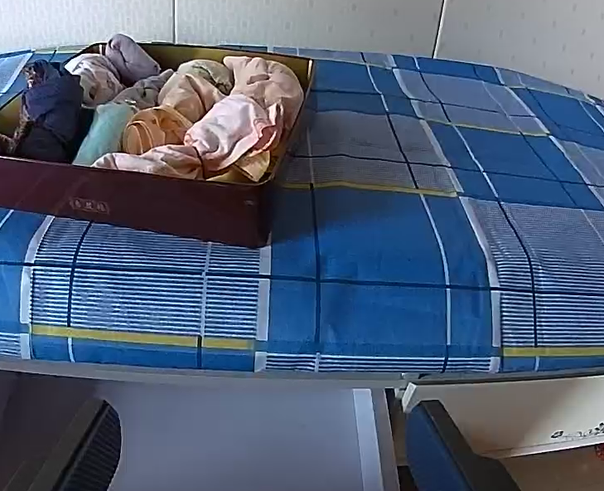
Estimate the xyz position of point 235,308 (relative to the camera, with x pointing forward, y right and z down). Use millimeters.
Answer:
(349, -46, 44)

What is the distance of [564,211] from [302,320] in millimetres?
292

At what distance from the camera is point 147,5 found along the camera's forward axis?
2.223 feet

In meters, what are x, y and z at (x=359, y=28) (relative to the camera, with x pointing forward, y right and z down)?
(0.730, 0.092, -0.332)

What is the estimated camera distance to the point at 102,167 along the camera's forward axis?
0.354m

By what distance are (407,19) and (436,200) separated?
1.371ft

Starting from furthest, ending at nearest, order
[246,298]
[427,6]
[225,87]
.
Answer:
[427,6], [225,87], [246,298]

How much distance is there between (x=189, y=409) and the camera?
55.5 centimetres

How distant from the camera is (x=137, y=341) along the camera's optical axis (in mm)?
339

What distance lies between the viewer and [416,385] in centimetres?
48.4

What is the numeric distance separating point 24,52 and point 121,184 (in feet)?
1.572

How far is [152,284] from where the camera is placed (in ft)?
1.142

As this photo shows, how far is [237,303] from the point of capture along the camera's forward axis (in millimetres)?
351

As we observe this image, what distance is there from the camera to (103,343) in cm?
33.7

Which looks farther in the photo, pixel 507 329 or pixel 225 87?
pixel 225 87

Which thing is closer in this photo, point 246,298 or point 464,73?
point 246,298

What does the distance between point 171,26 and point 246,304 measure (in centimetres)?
53.8

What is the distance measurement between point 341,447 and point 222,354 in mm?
264

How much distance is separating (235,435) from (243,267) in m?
0.266

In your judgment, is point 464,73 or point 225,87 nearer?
point 225,87

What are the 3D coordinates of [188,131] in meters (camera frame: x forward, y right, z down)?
(0.404, -0.092, -0.094)

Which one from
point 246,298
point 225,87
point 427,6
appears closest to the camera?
point 246,298

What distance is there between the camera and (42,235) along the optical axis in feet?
1.181
